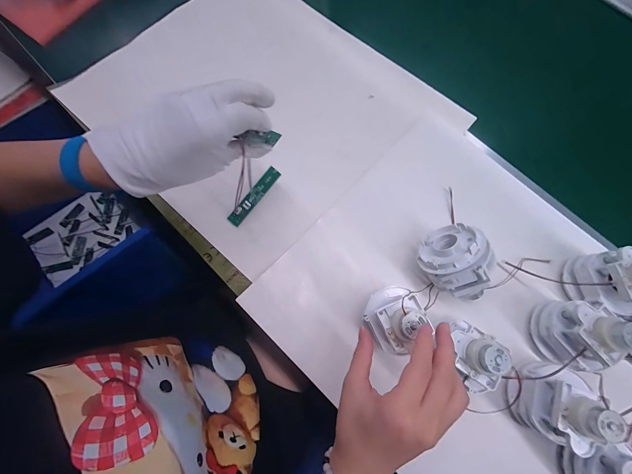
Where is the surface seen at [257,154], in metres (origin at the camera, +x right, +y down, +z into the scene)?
(-0.059, -0.083, 0.270)

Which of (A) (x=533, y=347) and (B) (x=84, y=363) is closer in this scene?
(B) (x=84, y=363)

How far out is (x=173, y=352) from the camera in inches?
12.44

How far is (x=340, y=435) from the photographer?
0.696 ft

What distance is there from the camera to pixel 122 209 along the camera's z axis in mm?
834

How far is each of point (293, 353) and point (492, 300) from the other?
0.822 feet

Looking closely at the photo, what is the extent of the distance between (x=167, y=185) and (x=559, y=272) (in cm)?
45.7

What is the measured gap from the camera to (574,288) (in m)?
0.308

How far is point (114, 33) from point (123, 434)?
21.65 inches

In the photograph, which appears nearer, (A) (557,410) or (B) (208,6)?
(A) (557,410)

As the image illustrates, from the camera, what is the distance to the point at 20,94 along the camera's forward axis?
2.037 ft

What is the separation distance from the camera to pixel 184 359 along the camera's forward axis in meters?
0.325

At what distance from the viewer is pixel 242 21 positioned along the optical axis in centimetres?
48.2

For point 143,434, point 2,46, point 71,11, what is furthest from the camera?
point 2,46

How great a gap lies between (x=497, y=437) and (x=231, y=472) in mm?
296

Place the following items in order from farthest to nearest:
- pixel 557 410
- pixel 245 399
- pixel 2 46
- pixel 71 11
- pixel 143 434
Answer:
1. pixel 2 46
2. pixel 71 11
3. pixel 245 399
4. pixel 557 410
5. pixel 143 434

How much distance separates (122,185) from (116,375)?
0.162 m

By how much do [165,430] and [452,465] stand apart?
303 millimetres

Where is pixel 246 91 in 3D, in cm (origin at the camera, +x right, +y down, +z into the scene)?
(-5.7, -11.9, 22.1)

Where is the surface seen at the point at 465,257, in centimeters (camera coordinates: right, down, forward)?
(14.8, 2.0, 26.7)

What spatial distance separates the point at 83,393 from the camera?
0.661 ft

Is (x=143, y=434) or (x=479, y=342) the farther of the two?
(x=479, y=342)

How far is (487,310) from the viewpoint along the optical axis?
32.9cm
